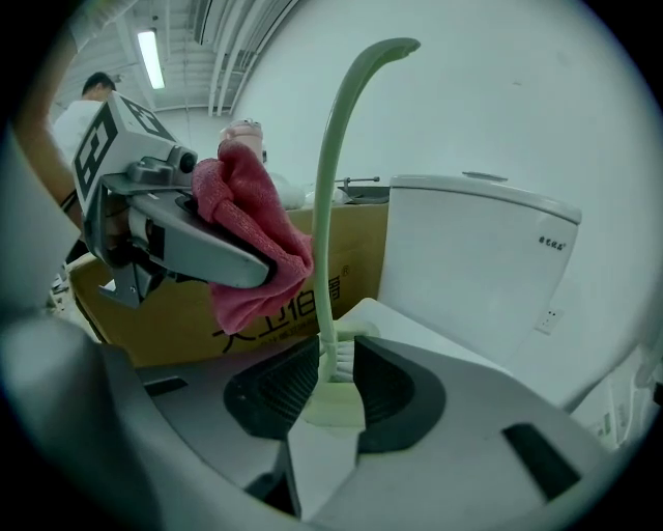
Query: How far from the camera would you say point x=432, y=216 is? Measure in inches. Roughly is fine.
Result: 10 in from the camera.
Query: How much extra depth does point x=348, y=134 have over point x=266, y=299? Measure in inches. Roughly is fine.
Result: It's 18 in farther away.
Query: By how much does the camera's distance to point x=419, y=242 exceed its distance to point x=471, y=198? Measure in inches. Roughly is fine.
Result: 4 in.
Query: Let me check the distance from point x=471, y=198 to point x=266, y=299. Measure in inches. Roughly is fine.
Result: Looks like 13 in.
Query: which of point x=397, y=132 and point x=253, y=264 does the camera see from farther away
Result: point x=397, y=132
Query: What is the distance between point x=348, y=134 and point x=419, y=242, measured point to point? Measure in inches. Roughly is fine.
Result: The distance is about 25 in.
